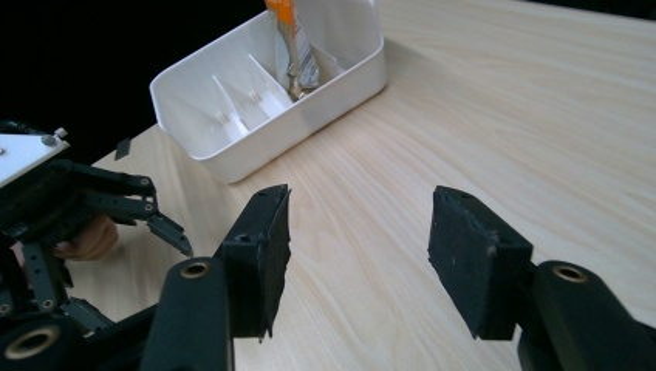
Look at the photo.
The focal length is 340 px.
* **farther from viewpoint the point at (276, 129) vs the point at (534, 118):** The point at (276, 129).
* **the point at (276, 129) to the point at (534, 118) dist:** 22.6 cm.
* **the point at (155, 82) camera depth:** 37.1 cm.
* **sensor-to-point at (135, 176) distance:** 26.0 cm.
